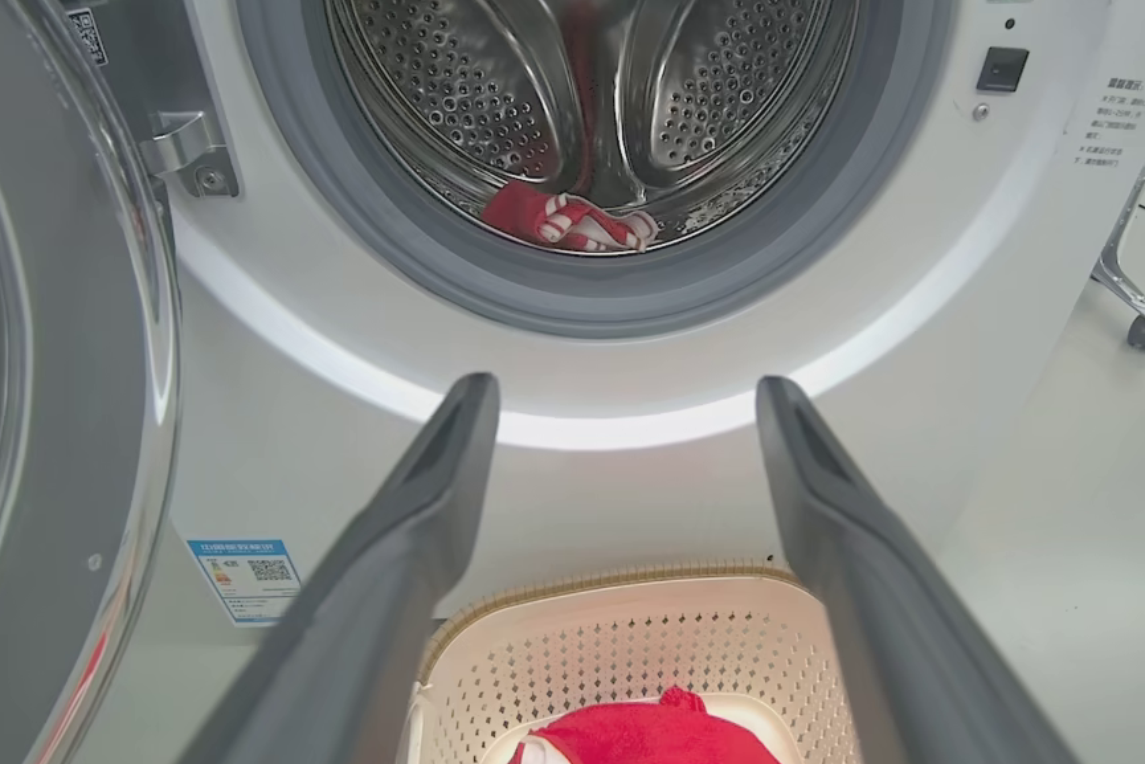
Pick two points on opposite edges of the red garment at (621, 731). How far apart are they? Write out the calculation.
True size ≈ 13.6 cm
Opposite edges: (535, 731), (748, 731)
Apparent size = 748 - 535 = 213 px
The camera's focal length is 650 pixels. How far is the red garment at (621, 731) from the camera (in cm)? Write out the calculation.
Distance = focal length · true size / apparent size = 650 · 13.6 / 213 = 41.5 cm
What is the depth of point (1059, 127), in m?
0.312
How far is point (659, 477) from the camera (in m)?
0.421
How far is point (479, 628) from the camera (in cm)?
38.7
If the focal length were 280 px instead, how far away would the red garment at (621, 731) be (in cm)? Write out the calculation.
Distance = focal length · true size / apparent size = 280 · 13.6 / 213 = 17.9 cm
